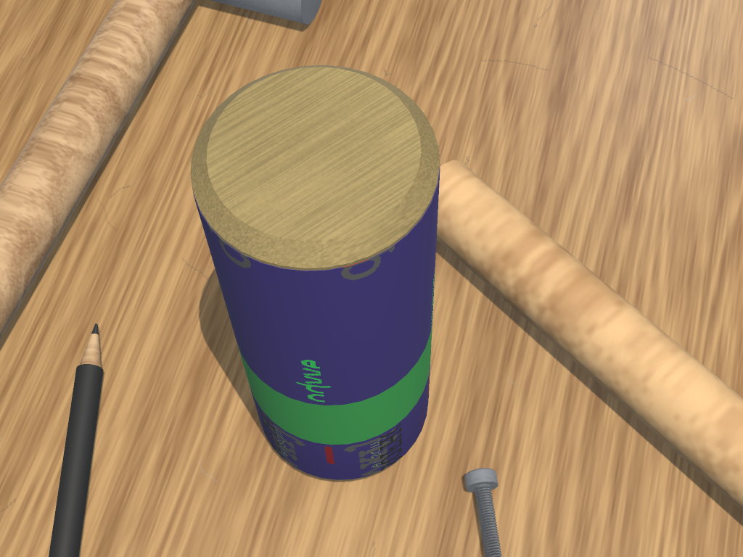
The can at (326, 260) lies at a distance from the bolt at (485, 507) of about 0.131 m.
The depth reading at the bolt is 0.321 m.
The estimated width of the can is 0.052 m.
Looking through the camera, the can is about 0.219 m away.
